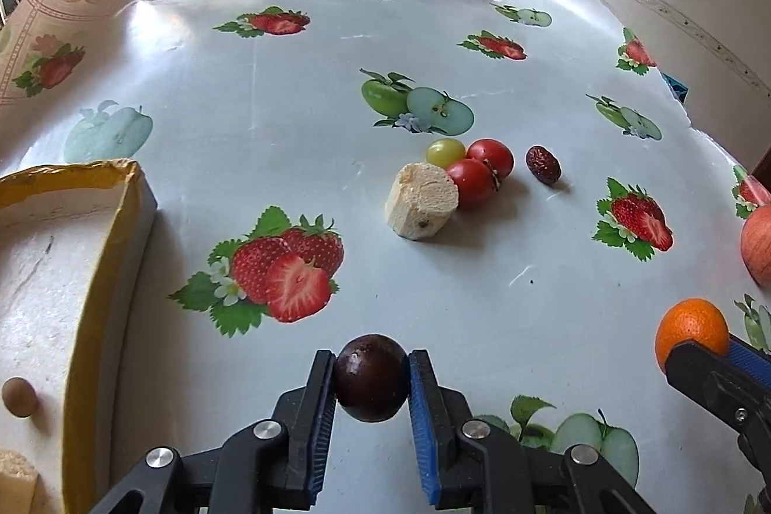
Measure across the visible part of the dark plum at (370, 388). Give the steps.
Physical size ≈ 2.9 cm
Endpoints: (370, 333), (370, 422)
Apparent size = 422 - 333 = 89 px
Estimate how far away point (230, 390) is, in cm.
14.5
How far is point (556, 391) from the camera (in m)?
0.149
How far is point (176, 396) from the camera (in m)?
0.140
